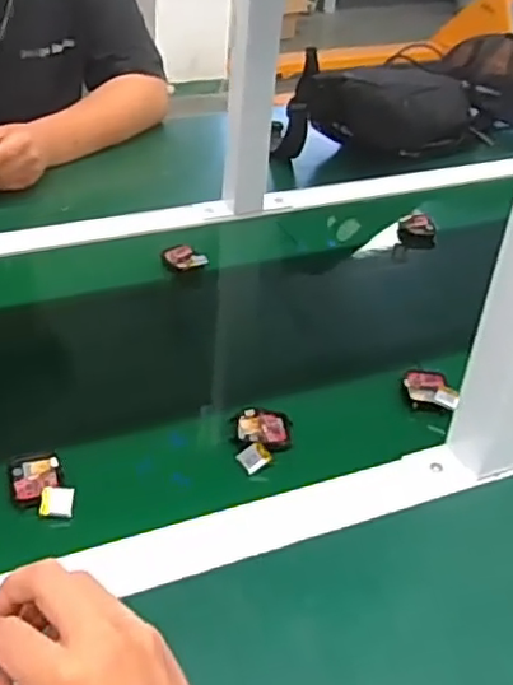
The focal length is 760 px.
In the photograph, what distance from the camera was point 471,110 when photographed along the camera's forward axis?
1.04 m

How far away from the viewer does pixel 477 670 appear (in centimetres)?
48.5

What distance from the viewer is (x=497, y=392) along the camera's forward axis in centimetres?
55.1

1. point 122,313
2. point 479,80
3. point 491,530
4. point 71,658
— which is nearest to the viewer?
point 71,658

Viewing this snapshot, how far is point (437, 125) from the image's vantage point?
3.345ft

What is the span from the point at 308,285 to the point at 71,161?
35.0 cm

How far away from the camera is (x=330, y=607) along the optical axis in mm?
506

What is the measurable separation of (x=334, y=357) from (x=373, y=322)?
72 mm

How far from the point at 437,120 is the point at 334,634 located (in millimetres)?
735

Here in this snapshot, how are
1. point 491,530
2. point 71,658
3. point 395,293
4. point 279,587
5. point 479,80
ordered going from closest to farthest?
1. point 71,658
2. point 279,587
3. point 491,530
4. point 395,293
5. point 479,80

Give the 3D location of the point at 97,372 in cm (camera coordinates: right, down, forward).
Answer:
(-29.8, 5.4, 140.8)

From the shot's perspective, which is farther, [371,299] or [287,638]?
[371,299]

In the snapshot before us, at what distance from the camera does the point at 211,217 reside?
0.88 meters

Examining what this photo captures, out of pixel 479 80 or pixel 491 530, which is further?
pixel 479 80

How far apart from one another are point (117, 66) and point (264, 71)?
310 mm

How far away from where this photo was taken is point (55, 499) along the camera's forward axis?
1.738ft

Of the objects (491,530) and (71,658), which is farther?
(491,530)

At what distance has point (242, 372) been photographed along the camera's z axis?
1025mm

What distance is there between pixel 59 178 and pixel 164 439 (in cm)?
48.3

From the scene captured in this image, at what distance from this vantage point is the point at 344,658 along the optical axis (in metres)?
0.48

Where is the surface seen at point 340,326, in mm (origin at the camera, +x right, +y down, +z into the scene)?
(103, -22, 963)

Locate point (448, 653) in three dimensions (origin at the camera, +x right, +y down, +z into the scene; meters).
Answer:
(0.113, 0.183, 0.490)

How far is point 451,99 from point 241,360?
0.45 m
